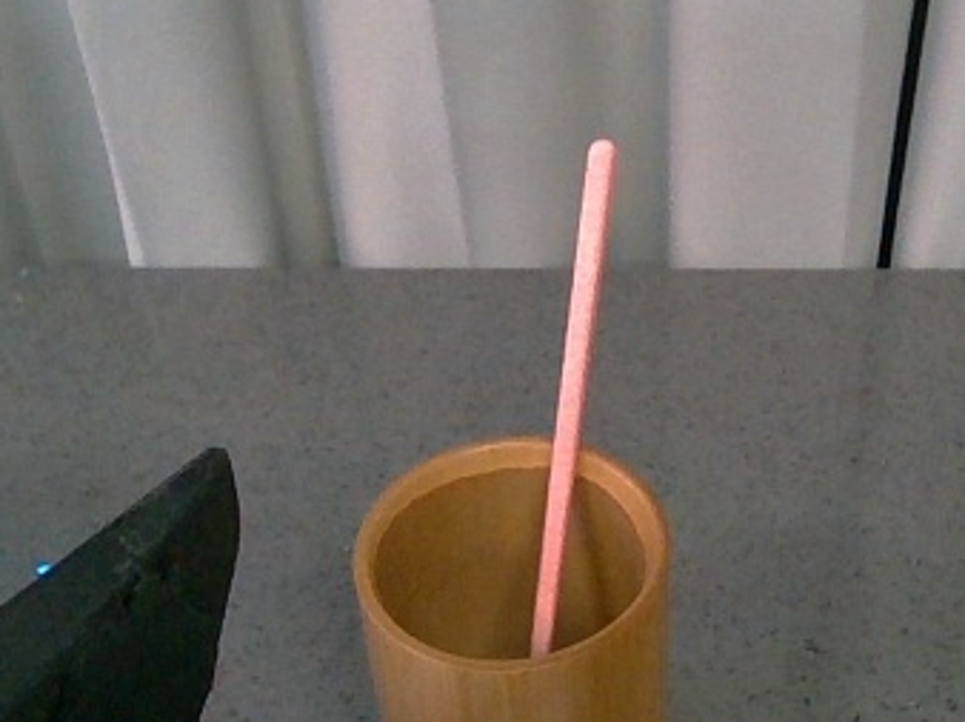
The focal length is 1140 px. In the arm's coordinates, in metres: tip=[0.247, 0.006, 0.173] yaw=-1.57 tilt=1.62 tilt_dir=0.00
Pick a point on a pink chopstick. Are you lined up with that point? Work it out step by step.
Pink chopstick: at (598, 186)
Where the gripper would land, going straight down: below the picture
Gap right in the picture: about -0.008 m
Gap up in the picture: about 0.189 m
Picture right, in the arm's axes = (cos(yaw), sin(yaw)) = (cos(-1.57), sin(-1.57)) = (0.001, -1.000)
Picture up, in the arm's axes = (-sin(yaw), cos(yaw)) = (1.000, 0.001)
Move = gap right * picture right + gap up * picture up = -0.008 * (0.001, -1.000) + 0.189 * (1.000, 0.001) = (0.189, 0.008) m
Goal = tip + move = (0.247, 0.006) + (0.189, 0.008) = (0.436, 0.014) m
Length of the move = sqrt(0.189^2 + 0.008^2) = 0.189 m
Lined up (within 0.02 m)? 0.189 >= 0.02, so no
